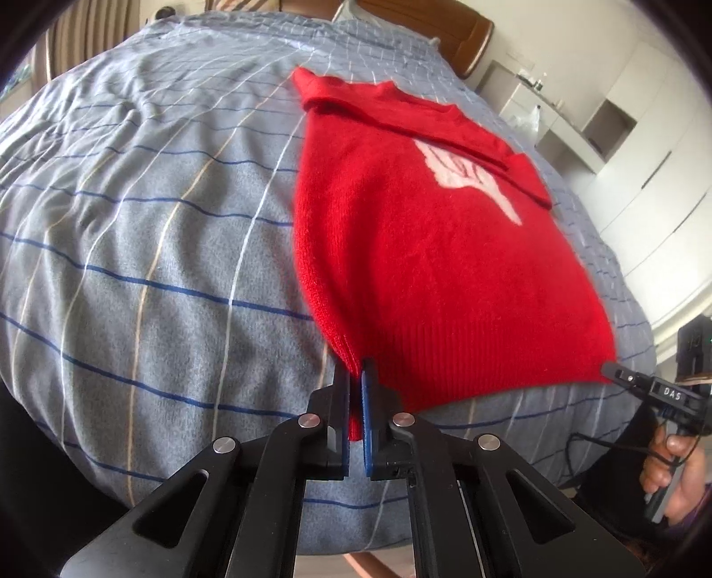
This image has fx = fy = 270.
**Question:** Point to a bed, then give the depth in centimeters. Not visible? Then just say "absent".
**Answer:** (156, 231), 12cm

**Question:** Distance of the surface at (181, 287) relative to the red sweater @ (436, 249), in centimeters? Round it. Not visible? Then just say "absent".
**Answer:** 16cm.

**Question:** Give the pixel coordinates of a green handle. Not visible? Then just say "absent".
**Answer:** absent

**Question:** Depth of the surface at (160, 166) from the viewer, in centimeters? Round it.
**Answer:** 14cm.

**Question:** Guess how far the surface at (133, 243) is from the lens. In centimeters, please. Round it.
**Answer:** 12cm.

